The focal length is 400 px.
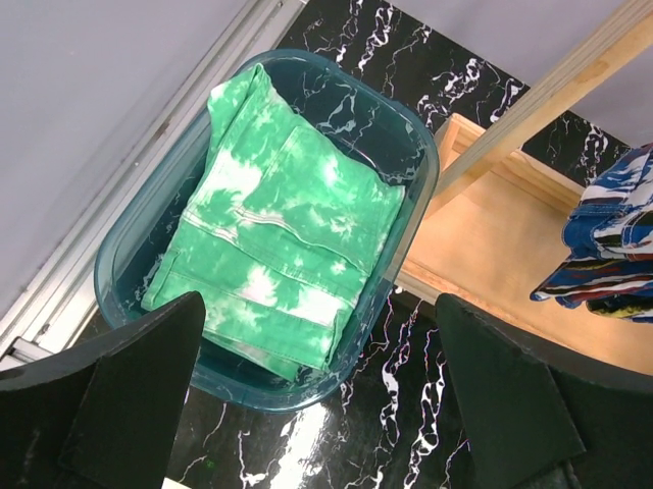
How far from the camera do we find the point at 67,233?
459 mm

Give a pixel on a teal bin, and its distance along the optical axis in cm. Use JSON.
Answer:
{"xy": [429, 173], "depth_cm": 44.7}

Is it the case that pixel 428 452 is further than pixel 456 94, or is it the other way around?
pixel 456 94

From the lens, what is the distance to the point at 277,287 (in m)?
0.392

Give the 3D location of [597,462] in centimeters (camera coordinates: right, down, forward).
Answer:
(4.5, 3.6, 6.6)

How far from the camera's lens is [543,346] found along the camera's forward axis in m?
0.091

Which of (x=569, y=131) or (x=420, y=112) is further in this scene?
(x=569, y=131)

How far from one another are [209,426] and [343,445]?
0.141 metres

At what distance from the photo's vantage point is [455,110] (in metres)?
0.593

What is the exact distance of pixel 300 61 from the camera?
0.453 m

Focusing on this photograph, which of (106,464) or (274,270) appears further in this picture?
(274,270)

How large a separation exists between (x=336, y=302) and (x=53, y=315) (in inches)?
11.76

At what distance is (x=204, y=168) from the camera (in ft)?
1.399

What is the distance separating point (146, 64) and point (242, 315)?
0.303 meters

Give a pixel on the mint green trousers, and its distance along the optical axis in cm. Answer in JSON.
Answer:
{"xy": [277, 234], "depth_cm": 41.2}

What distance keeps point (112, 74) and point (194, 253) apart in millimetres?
200

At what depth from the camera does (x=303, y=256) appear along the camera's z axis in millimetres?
409

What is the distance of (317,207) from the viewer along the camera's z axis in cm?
44.9

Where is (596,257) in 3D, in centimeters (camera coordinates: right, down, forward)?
(26.6, 0.9, 39.0)
